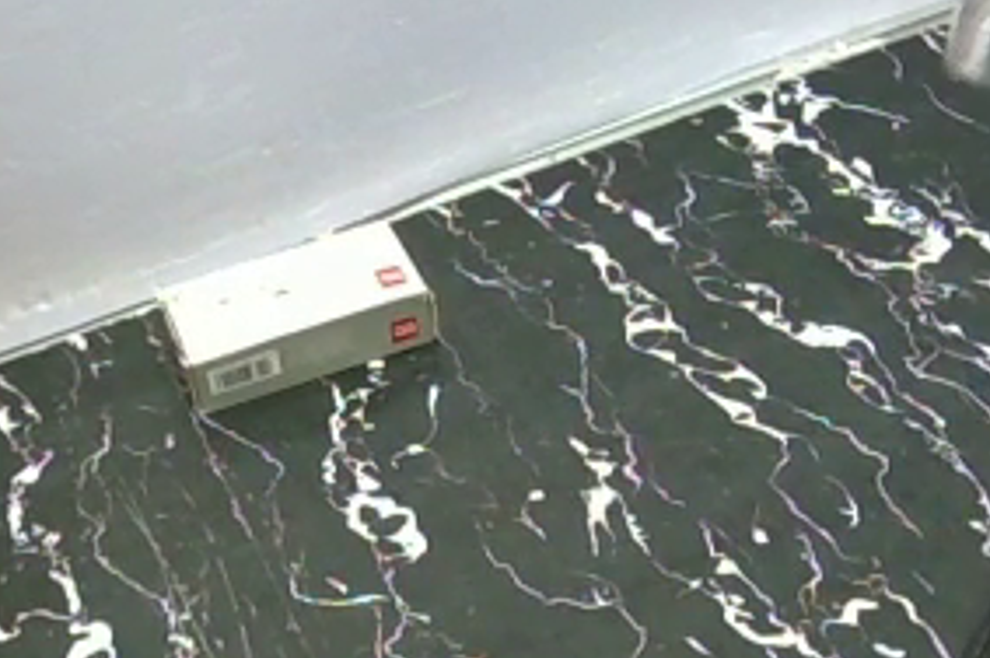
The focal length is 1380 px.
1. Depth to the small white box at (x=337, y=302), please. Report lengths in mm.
603
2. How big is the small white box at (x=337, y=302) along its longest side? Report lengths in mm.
111
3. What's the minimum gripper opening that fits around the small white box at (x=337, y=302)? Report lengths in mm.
58
